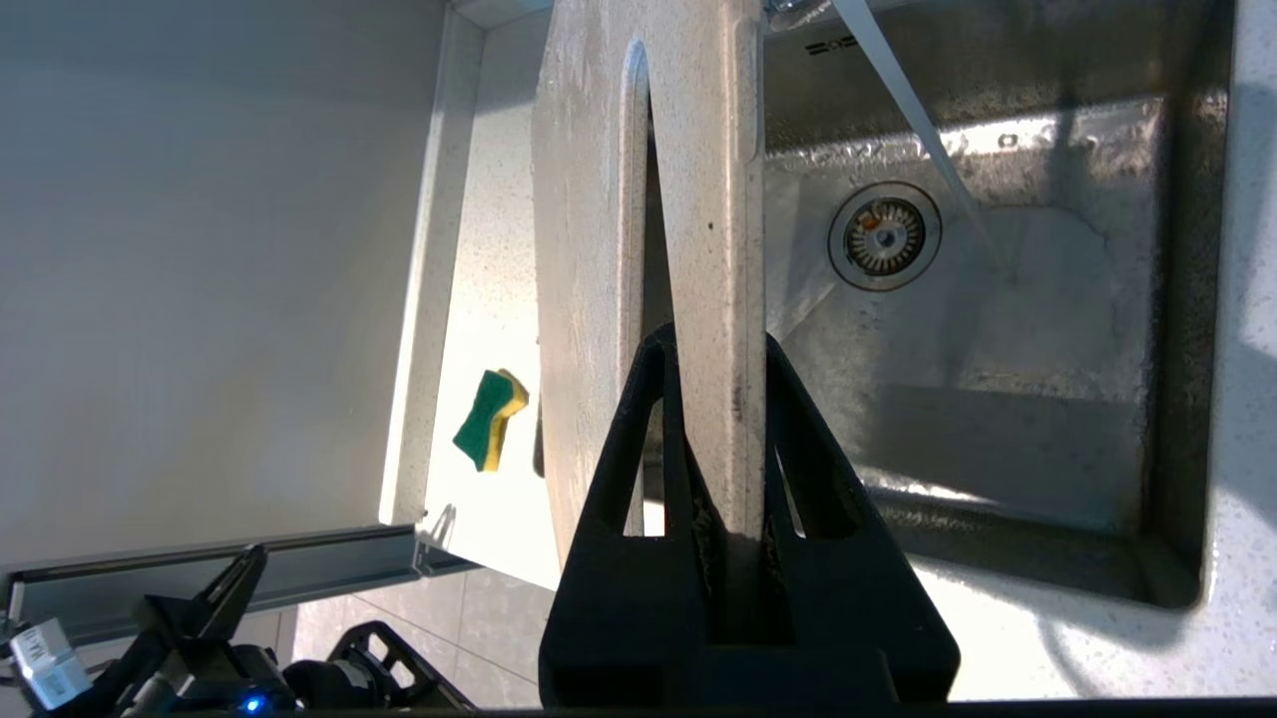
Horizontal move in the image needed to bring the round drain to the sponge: left.
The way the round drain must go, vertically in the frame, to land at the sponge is down.
